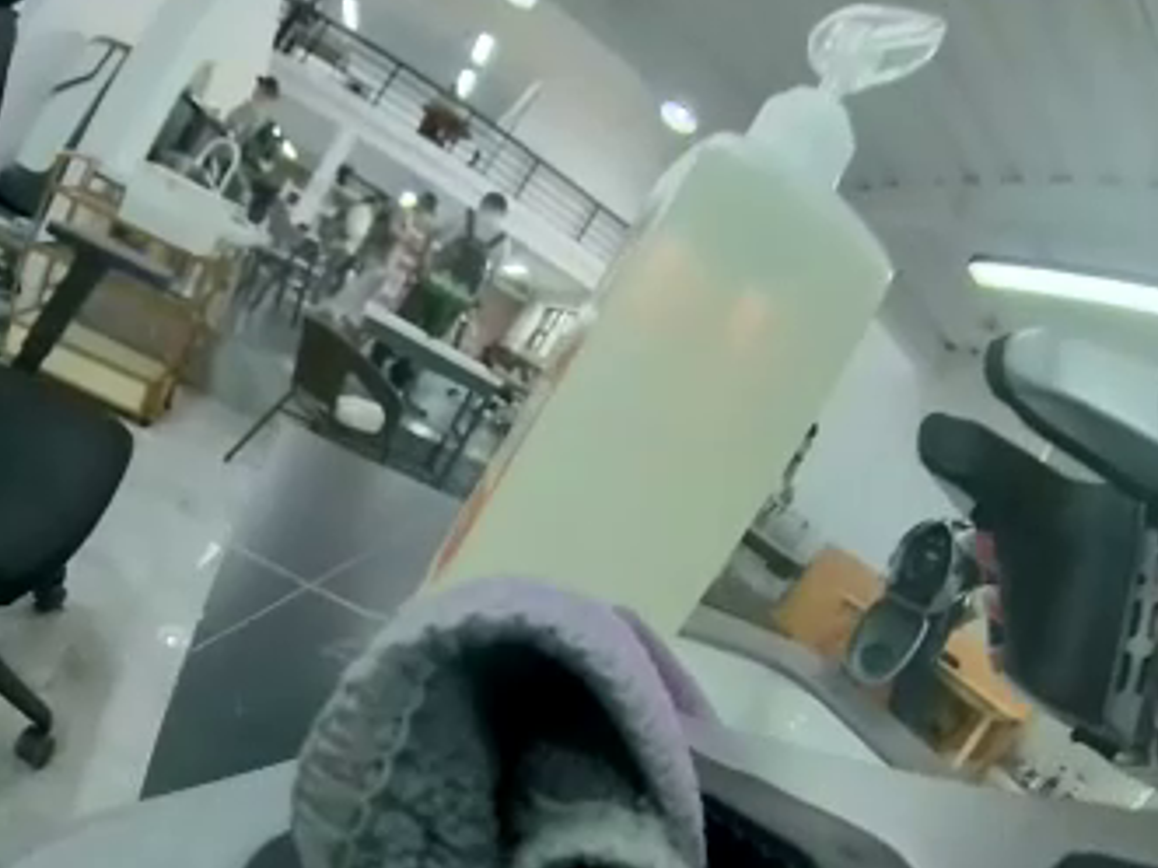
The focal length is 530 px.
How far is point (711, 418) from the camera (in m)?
0.159
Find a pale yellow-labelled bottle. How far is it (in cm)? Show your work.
Location: (624, 484)
Edges: (616, 261), (829, 389)
Apparent span = sqrt((829 - 616)^2 + (389 - 261)^2) = 249 px
Physical span: about 7.7 cm
Distance from the camera = focal length * physical span / apparent span = 530 * 7.7 / 249 = 16.4 cm
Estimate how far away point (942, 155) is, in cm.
213.7
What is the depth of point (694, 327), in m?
0.154
